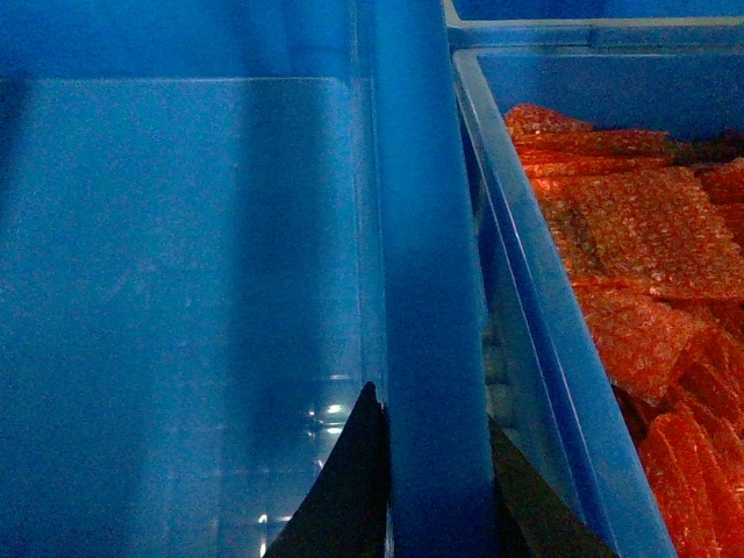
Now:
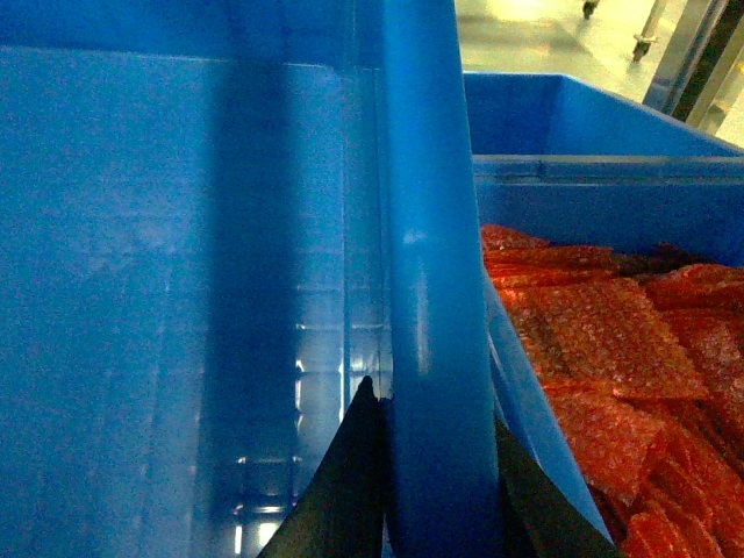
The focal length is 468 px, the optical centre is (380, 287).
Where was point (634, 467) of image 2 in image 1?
[664, 369]
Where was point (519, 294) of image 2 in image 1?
[553, 184]
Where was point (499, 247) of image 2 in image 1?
[535, 130]
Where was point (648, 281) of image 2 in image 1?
[705, 172]
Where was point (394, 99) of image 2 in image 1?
moved
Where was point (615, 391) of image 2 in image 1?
[652, 289]
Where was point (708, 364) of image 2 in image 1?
out of view
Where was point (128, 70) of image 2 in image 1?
out of view
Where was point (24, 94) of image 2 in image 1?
out of view
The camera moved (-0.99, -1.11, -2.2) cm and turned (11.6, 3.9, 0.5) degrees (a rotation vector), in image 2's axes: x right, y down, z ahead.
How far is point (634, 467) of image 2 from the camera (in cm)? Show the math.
In image 1: (664, 369)
Lens distortion: small
With the camera's turn undone = (664, 369) rotated by (-11.6, -3.9, -0.5) degrees = (638, 464)
Disparity in x = 638 − 634 = 4 px, too small to triangulate
Depth ≈ 26.9 cm
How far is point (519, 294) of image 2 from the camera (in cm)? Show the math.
In image 1: (553, 184)
Lens distortion: small
With the camera's turn undone = (553, 184) rotated by (-11.6, -3.9, -0.5) degrees = (514, 280)
Disparity in y = 280 − 294 = -14 px
Pixels from centre = 280 − 287 = -7 px
Depth = (focal length × move down − pixels from centre × move ahead) / disparity = (468 × (-1.11) − (-7) × (-2.2)) / (-14) = (-519.48 − 15.4) / (-14) = -534.88 / (-14) = 38.2 cm
